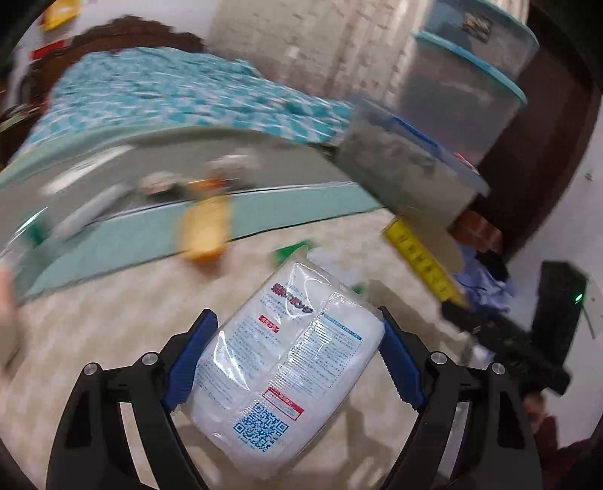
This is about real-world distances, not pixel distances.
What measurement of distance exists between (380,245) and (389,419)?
0.808 feet

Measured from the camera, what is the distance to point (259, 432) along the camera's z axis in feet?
0.233

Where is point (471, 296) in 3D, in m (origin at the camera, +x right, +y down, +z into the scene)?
(0.661, 0.161, 0.679)

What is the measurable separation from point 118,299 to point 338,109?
0.922m

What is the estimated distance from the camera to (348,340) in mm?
96

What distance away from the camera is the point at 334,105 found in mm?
773

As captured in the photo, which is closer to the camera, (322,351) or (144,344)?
(322,351)

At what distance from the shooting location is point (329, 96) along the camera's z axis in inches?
46.65

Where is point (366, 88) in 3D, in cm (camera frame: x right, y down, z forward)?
(39.9, -93.3, 102.1)

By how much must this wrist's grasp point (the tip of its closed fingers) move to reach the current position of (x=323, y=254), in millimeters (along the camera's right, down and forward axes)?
(34, -33, 150)

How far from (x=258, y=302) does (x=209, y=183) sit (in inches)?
8.98

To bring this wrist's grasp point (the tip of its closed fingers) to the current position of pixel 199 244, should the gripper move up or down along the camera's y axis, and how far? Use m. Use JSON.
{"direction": "up", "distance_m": 0.043}

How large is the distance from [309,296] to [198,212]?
17.1cm

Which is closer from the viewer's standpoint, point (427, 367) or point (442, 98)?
point (427, 367)

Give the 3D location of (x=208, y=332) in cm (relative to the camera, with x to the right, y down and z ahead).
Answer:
(-4.1, 3.7, 9.8)

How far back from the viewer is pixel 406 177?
0.542m

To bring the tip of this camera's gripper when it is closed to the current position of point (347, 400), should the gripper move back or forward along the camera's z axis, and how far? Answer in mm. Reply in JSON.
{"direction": "forward", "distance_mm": 33}

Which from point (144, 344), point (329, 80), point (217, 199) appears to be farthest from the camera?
point (329, 80)

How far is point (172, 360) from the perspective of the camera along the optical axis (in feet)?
0.234

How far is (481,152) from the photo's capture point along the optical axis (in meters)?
0.431

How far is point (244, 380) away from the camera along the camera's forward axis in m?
0.084

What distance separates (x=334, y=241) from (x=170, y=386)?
10.56 inches

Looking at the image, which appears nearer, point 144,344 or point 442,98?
point 144,344

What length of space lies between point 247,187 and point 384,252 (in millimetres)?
229

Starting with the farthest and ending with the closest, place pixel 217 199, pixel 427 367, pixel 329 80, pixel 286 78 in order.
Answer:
1. pixel 286 78
2. pixel 329 80
3. pixel 217 199
4. pixel 427 367

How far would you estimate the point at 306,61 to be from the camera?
112.5 cm

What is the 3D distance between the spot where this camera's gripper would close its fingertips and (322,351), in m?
0.040
